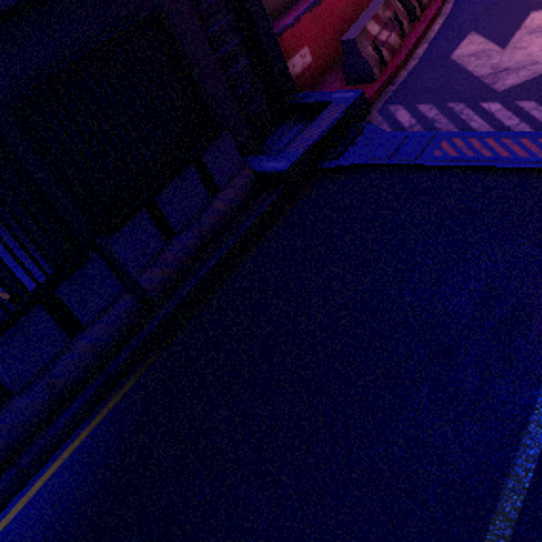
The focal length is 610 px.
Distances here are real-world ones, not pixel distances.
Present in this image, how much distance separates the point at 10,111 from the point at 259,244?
3.31 meters

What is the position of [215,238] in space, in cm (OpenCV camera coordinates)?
(-70, -46, 878)

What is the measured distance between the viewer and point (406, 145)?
29.6 ft

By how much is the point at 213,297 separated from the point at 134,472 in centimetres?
247

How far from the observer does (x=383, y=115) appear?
10274mm

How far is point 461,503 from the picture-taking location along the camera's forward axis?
4594 millimetres

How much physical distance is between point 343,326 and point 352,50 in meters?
6.29

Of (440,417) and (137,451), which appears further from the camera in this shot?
(137,451)

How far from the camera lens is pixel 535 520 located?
4.24 meters

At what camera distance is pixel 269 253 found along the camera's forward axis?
8.33 meters

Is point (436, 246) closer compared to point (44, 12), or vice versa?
point (436, 246)

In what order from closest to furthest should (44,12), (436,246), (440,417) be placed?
1. (440,417)
2. (436,246)
3. (44,12)

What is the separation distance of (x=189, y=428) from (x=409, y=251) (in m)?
3.16

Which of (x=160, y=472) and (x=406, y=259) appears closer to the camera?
(x=160, y=472)

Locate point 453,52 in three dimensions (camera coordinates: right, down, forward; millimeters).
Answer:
(3550, -4219, 11222)

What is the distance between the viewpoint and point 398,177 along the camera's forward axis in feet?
28.0

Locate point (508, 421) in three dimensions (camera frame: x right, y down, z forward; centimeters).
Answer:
(204, 128, 493)

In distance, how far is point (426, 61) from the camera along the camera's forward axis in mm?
11330

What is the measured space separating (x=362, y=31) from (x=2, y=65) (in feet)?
20.4

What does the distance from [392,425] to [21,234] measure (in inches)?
198

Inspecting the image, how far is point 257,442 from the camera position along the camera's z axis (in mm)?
5932

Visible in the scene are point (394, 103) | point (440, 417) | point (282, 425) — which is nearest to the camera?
point (440, 417)

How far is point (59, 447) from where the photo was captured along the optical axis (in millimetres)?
7018
